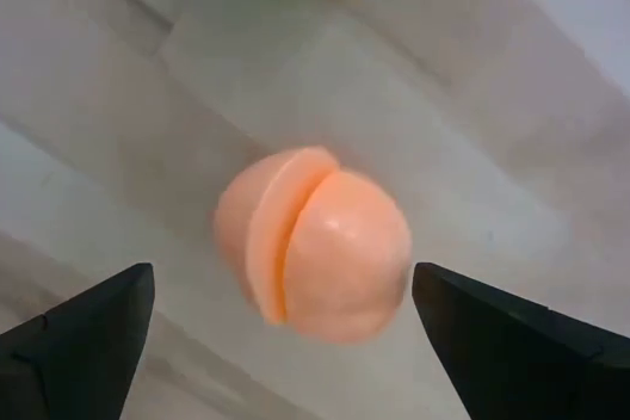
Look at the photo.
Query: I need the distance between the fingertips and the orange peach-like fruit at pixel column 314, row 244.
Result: I estimate 1.5 cm.
